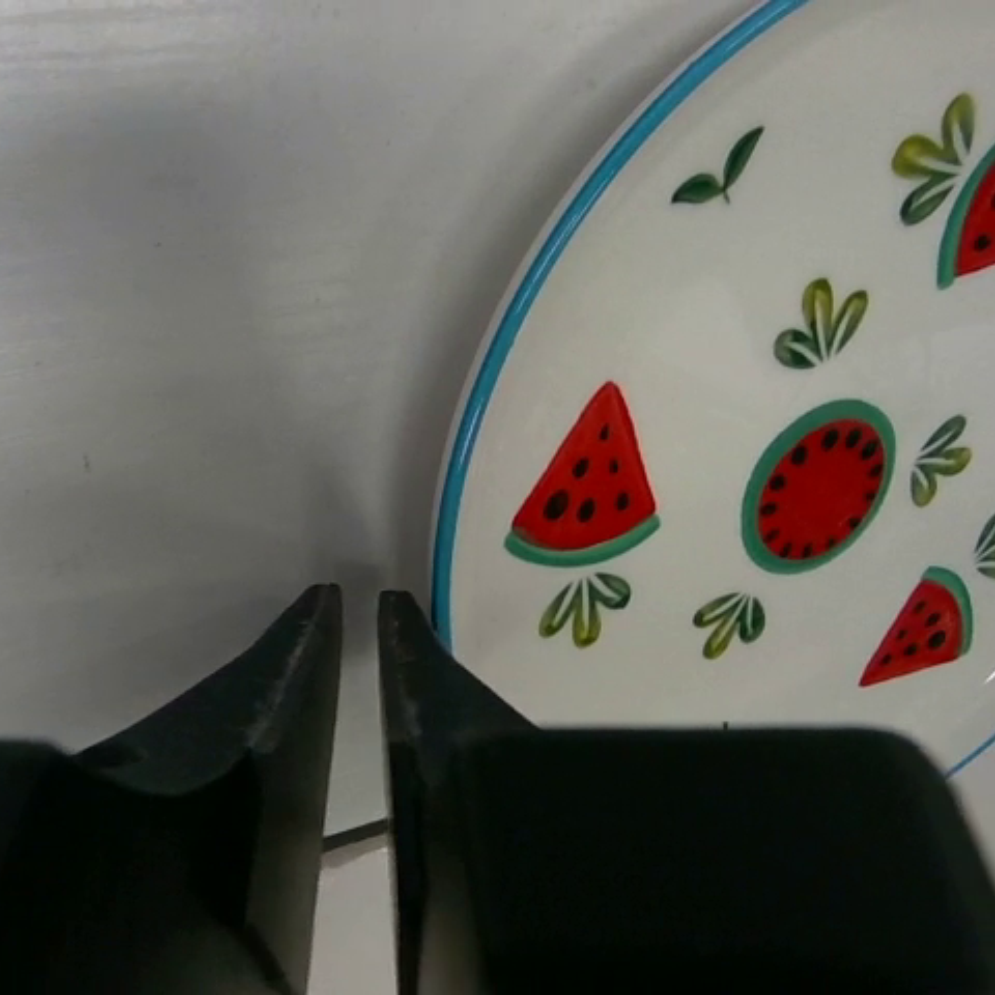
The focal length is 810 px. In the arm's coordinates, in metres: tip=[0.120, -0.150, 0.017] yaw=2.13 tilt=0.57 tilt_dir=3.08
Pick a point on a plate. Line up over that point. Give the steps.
Plate: pixel (751, 488)
Where the gripper would land: (353, 593)
Error right in the image ≈ 0.086 m
Error up in the image ≈ 0.011 m
Image right, in the arm's axes = (cos(yaw), sin(yaw)) = (cos(2.13), sin(2.13)) = (-0.531, 0.848)
Image up, in the arm's axes = (-sin(yaw), cos(yaw)) = (-0.848, -0.531)
Move = error right × image right + error up × image up = 0.086 × (-0.531, 0.848) + 0.011 × (-0.848, -0.531) = (-0.055, 0.067) m
New position = tip + move = (0.120, -0.150) + (-0.055, 0.067) = (0.065, -0.083) m
Distance to move = √((-0.055)² + 0.067²) = 0.087 m
Lined up to begin with (within 0.02 m)? 0.087 ≥ 0.02, so no
